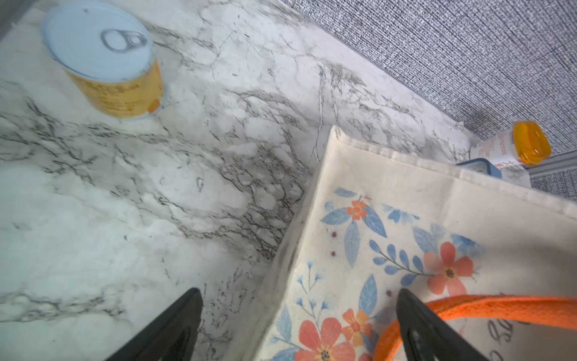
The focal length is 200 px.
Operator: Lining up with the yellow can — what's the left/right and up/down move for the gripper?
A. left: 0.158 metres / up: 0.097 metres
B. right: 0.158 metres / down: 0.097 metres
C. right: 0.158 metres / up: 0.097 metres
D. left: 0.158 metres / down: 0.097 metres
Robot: A
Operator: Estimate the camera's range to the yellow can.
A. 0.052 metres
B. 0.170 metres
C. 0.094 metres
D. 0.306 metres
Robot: B
